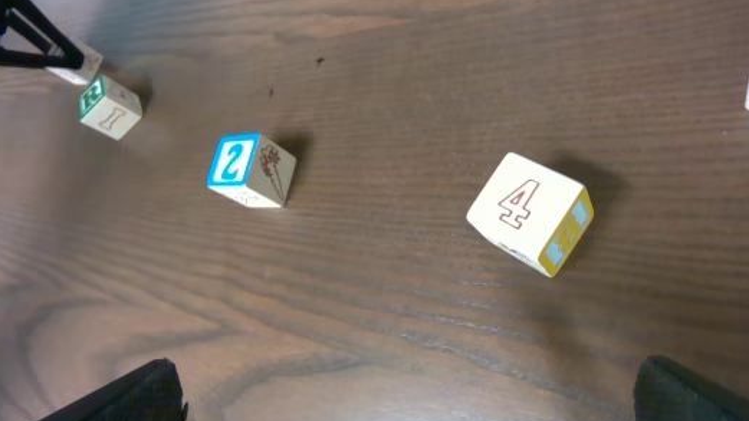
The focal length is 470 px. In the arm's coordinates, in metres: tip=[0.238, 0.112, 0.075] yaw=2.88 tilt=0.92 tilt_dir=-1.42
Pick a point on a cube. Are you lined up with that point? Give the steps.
Cube: pixel (531, 211)
Spot straight below the gripper: (515, 406)
Offset right in the picture ~ 0.019 m
Offset up in the picture ~ 0.061 m
Picture right, in the arm's axes = (cos(yaw), sin(yaw)) = (cos(2.88), sin(2.88)) = (-0.966, 0.259)
Picture up, in the arm's axes = (-sin(yaw), cos(yaw)) = (-0.259, -0.966)
Move = offset right * picture right + offset up * picture up = 0.019 * (-0.966, 0.259) + 0.061 * (-0.259, -0.966) = (-0.034, -0.054) m
Target = tip + move = (0.238, 0.112) + (-0.034, -0.054) = (0.204, 0.058) m
Distance to move = sqrt((-0.034)**2 + (-0.054)**2) = 0.064 m
Lined up (within 0.02 m)? 0.064 >= 0.02, so no
